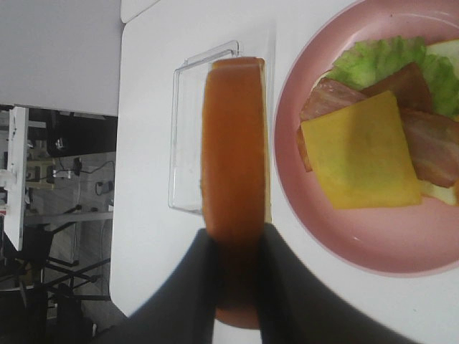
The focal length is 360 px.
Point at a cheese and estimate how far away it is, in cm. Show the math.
Pixel: (356, 143)
Edge pixels: (346, 107), (373, 206)
Size in pixels = sqrt((373 - 346)^2 + (206 - 107)^2) = 103 px
True size ≈ 7.9 cm
Distance = focal length * true size / size in pixels = 360 * 7.9 / 103 = 27.6 cm
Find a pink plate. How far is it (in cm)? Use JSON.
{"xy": [409, 239], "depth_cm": 26.8}
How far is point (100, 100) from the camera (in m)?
0.765
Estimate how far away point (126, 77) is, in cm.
75.6
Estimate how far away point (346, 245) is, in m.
0.296
